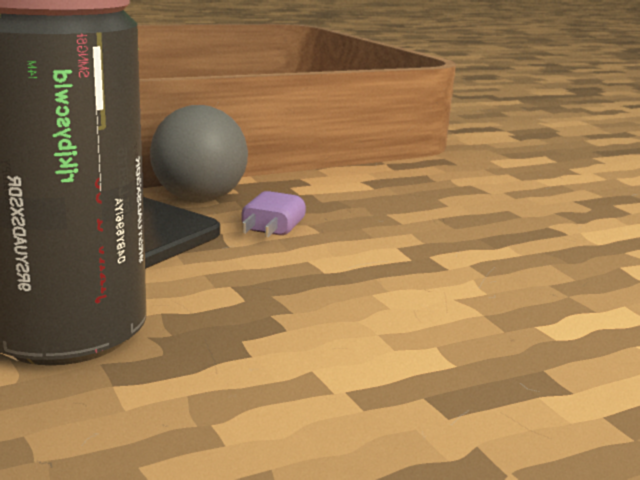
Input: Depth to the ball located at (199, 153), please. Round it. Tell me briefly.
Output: Estimated at 42 cm.
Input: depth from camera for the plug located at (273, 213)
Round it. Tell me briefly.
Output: I'd estimate 41 cm.
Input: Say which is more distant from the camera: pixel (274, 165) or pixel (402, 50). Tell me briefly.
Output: Pixel (402, 50), I'd say.
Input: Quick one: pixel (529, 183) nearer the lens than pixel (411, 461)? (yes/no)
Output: no
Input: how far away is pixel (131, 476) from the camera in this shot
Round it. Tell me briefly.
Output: Pixel (131, 476) sits about 23 cm away.
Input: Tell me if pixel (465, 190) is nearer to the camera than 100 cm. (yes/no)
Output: yes
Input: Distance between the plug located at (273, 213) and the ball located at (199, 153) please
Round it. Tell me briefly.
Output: Approximately 6 cm.
